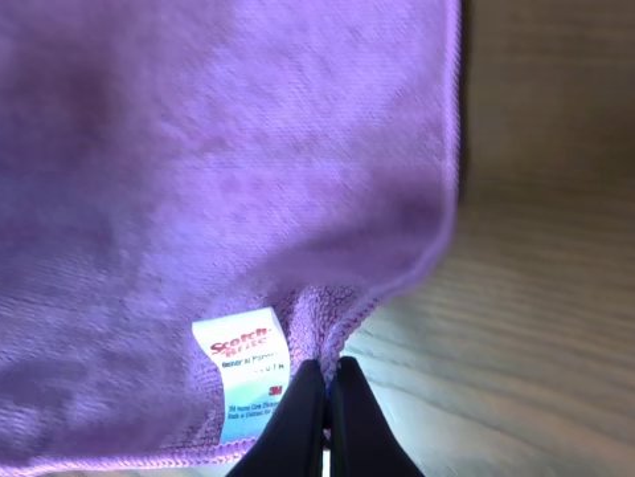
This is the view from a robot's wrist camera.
The surface at <630, 353> lies at roughly 15.6 cm from the camera.
From the viewpoint of this photo, the surface at <380, 321> is 18.4 cm away.
Measured from the camera, the surface at <107, 198> is 20.5 cm away.
The camera sees the surface at <175, 203> at a depth of 19.8 cm.
